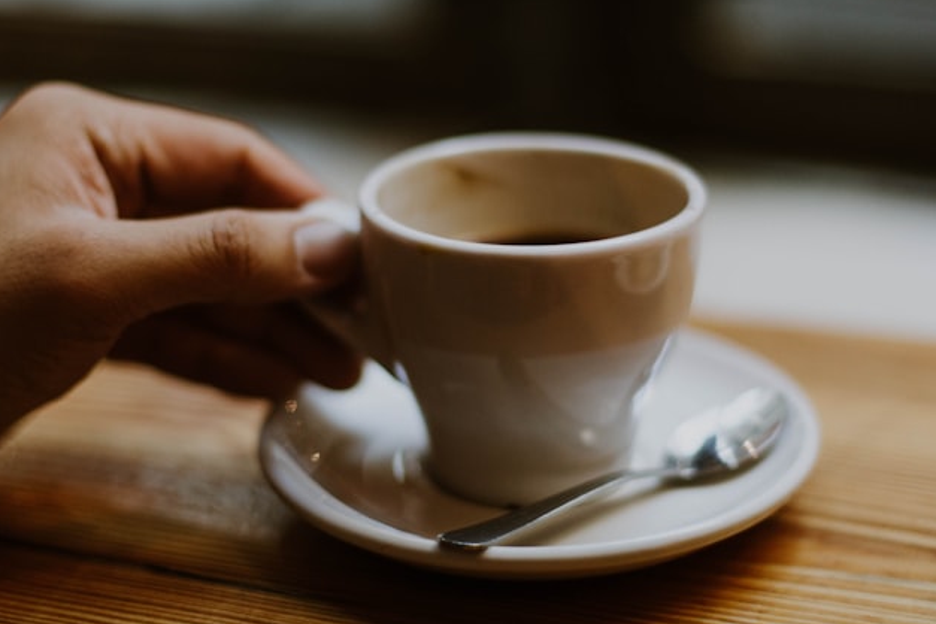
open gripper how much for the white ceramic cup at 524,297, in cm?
Around 9.2 centimeters.
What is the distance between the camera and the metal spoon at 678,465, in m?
Around 0.548 meters.
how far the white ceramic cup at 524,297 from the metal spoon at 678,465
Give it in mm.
Around 70 millimeters.
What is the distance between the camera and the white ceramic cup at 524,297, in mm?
Around 510 millimeters.
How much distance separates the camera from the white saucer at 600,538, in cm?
Around 52.0 centimeters.
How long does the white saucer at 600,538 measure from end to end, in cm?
Around 13.7 centimeters.
